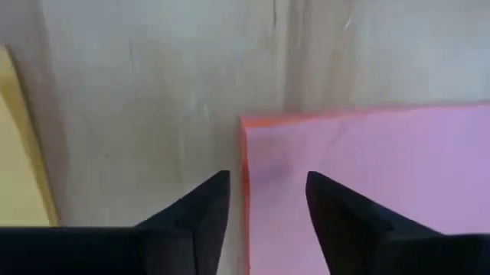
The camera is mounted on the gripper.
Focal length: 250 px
**With a tolerance of 3cm, is the gripper pointed at the pink sheet located at (407, 156)?**
no

**How far off is the pink sheet located at (407, 156) from whoever took this picture, in cm? Round it. Reply in plain English.**
The estimated depth of the pink sheet located at (407, 156) from the camera is 14cm.

